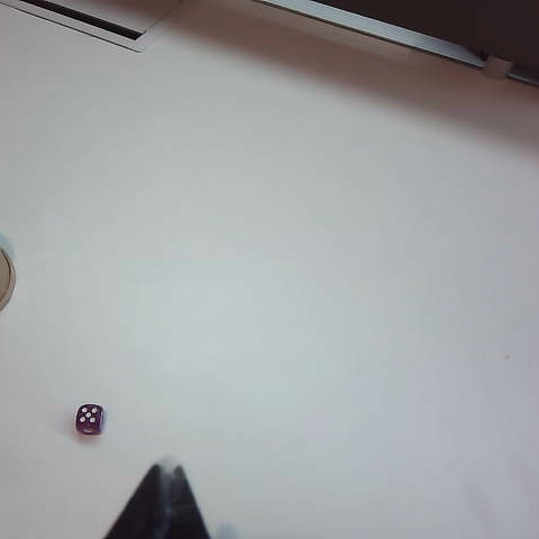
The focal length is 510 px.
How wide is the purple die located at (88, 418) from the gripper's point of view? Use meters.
0.014 m wide.
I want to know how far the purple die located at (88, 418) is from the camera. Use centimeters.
About 25.9 cm from the camera.
